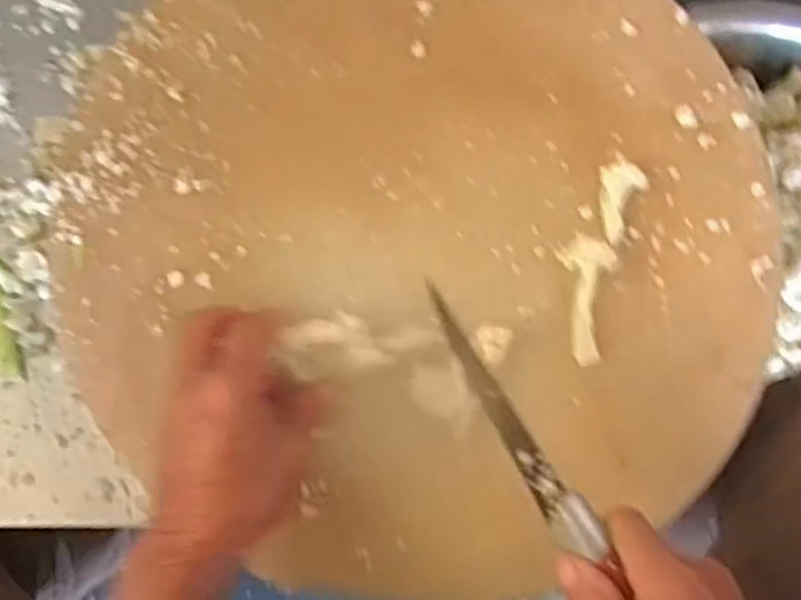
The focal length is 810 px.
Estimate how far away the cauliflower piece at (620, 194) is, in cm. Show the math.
Endpoints: (639, 167), (605, 239)
Actual span ≈ 4.7 cm
Span in the image = √((639 - 605)² + (239 - 167)²) = 80 px
Distance from the camera = focal length × actual span / span in the image = 810 × 4.7 / 80 = 47.6 cm
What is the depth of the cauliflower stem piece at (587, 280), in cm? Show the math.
Endpoints: (578, 234), (599, 361)
Actual span ≈ 7.4 cm
Span in the image = √((599 - 578)² + (361 - 234)²) = 129 px
Distance from the camera = focal length × actual span / span in the image = 810 × 7.4 / 129 = 46.5 cm
